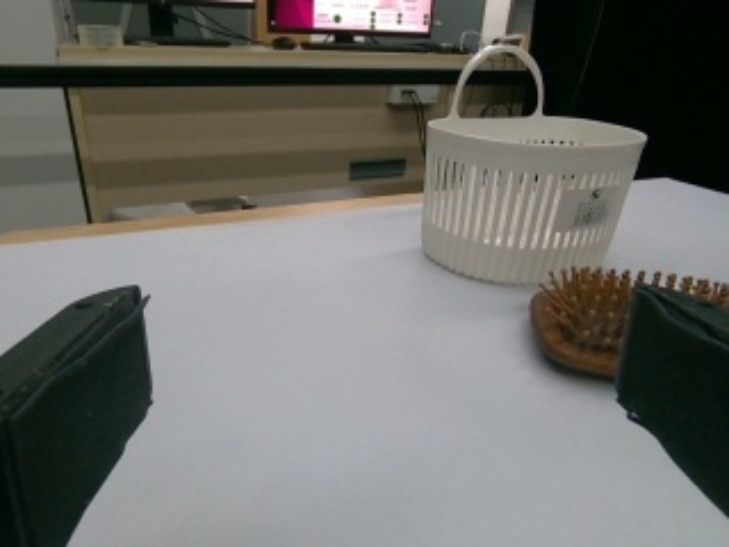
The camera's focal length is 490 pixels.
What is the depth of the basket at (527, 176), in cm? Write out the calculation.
True size ≈ 14.2 cm
Edges: (426, 139), (620, 206)
Size in pixels = √((620 - 426)² + (206 - 139)²) = 205 px
Distance = focal length · true size / size in pixels = 490 · 14.2 / 205 = 33.9 cm
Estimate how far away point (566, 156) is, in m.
0.30
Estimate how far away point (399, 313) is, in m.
0.31
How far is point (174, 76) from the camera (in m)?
1.05
